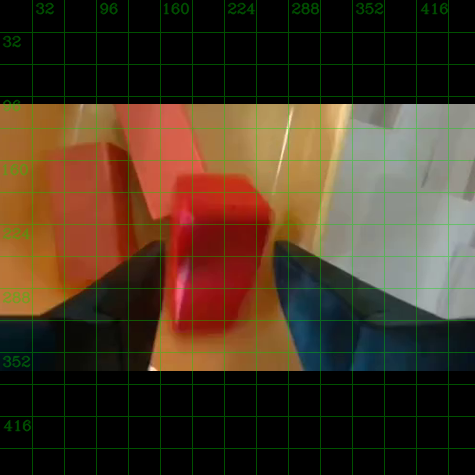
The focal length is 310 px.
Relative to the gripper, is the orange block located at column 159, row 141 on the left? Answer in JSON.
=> {"result": true}
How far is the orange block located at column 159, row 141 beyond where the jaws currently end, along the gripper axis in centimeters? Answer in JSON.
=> {"result_cm": 3.1}
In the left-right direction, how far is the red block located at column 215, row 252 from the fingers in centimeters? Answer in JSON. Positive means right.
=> {"right_cm": -0.3}
